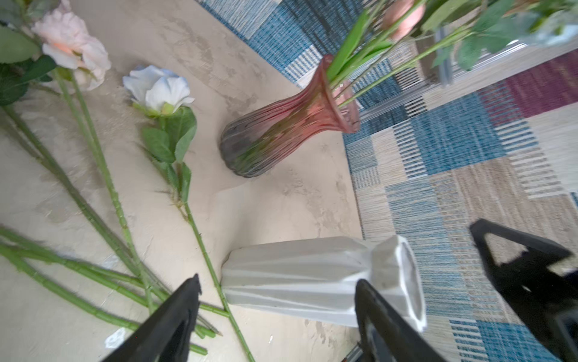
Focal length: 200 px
Operator: Putting the pale rose at (155, 86) into the spot the vase at (262, 137) currently occupies means moving it which way in the image, right or left?
Robot: right
Operator: From the camera's view, which side of the vase at (262, 137) faces away from the pale rose at (155, 86), left or right, so a sideways reach there won't hit the pale rose at (155, 86)?
Robot: right
